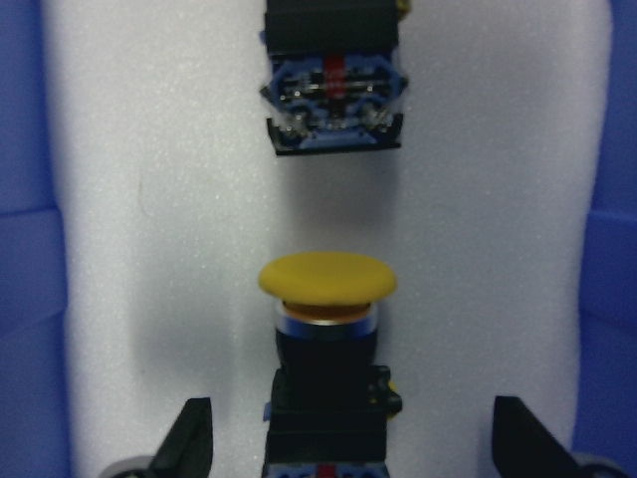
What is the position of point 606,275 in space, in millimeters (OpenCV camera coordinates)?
(86, 11, 142)

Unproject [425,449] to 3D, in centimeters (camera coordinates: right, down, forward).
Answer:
(3.5, 7.5, 16.5)

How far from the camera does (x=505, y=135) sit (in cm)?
14.7

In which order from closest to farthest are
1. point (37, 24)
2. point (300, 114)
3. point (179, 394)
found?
point (300, 114) → point (37, 24) → point (179, 394)

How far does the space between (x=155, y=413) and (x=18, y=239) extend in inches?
2.83

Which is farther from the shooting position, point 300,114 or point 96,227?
point 96,227

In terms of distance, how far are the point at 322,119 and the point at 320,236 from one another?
0.048 m

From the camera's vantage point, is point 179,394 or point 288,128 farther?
point 179,394

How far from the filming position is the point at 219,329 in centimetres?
15.4

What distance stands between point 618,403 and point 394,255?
0.081 meters

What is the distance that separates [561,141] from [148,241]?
0.136 meters

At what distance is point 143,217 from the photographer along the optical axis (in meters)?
0.150

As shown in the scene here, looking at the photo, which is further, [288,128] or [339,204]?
[339,204]

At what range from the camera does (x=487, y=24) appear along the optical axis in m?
0.140

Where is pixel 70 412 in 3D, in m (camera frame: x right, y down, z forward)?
(-0.086, 0.058, 0.156)

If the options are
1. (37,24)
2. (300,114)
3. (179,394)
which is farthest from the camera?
(179,394)

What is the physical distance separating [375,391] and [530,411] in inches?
1.67

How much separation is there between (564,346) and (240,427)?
0.378 feet

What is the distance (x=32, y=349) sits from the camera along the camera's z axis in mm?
136

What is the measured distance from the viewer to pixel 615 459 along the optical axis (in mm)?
139

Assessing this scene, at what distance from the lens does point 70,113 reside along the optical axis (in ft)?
0.473

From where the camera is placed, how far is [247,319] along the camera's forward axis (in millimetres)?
154

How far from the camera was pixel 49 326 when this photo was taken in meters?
0.144
